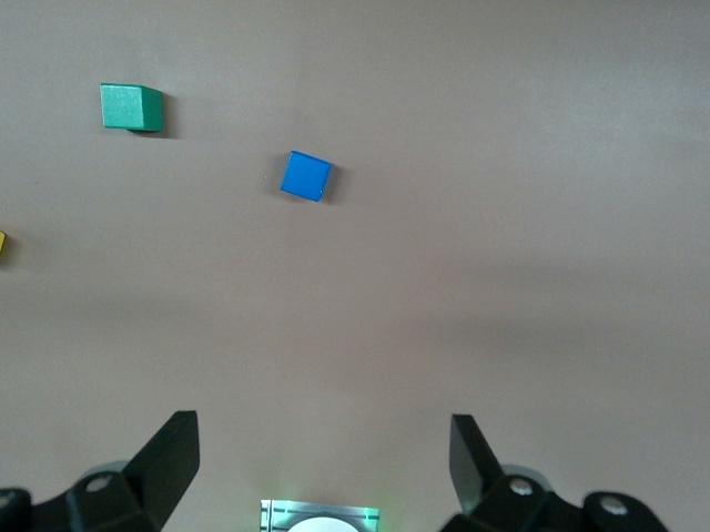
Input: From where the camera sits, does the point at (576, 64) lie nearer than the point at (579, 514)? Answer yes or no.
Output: no
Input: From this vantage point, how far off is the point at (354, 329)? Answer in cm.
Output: 62.3 cm
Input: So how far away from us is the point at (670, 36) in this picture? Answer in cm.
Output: 52.2 cm
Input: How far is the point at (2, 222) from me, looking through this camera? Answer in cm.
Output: 57.8 cm
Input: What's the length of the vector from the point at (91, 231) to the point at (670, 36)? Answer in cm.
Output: 78.5 cm
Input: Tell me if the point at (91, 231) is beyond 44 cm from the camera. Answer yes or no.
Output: yes
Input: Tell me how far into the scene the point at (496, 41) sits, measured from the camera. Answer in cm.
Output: 52.3 cm
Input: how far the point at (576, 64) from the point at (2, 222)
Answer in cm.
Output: 78.0 cm
